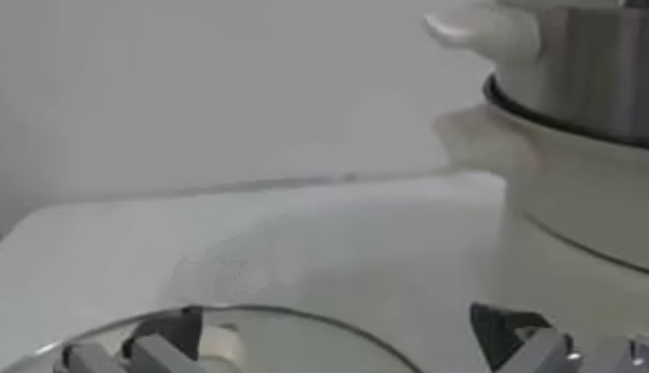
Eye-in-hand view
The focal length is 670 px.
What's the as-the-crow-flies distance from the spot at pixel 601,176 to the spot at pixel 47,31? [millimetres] 540 millimeters.
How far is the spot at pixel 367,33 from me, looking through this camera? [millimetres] 650 millimeters.
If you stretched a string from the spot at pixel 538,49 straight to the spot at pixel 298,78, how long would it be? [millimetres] 375 millimeters.
